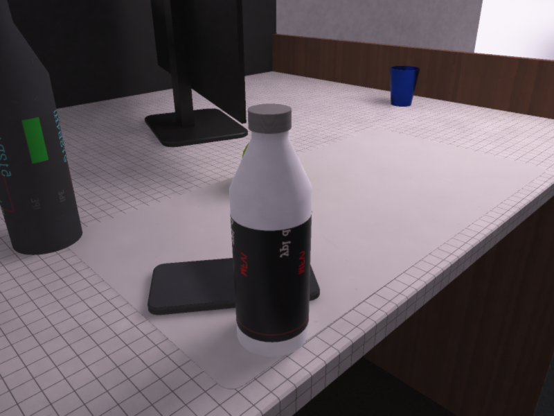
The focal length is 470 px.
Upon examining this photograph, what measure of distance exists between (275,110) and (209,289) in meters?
0.20

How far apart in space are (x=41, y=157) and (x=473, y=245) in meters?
0.48

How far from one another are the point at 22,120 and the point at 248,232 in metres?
0.28

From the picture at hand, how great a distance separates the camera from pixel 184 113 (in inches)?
36.28

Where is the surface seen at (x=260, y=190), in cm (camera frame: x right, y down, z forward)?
(-1.2, -1.2, 31.8)

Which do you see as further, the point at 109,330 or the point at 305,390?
the point at 109,330

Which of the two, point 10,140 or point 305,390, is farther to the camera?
point 10,140

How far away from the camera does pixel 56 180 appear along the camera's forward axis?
50.3cm

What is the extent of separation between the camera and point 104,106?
1.15 meters

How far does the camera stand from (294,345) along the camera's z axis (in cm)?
37.8

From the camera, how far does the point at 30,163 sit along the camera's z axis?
1.568ft

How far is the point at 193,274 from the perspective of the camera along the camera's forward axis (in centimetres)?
46.7

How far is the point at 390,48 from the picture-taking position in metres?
1.24

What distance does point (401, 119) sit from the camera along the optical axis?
1016 mm

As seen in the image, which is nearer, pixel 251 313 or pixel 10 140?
pixel 251 313

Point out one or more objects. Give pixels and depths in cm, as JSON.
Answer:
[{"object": "cup", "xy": [403, 84], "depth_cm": 109.2}, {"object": "bottle", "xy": [271, 237], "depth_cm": 32.8}, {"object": "monitor", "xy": [201, 69], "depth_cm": 82.7}]

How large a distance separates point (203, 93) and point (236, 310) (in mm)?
554

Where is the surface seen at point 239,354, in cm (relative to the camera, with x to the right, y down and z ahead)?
(-3.0, 11.8, 37.8)
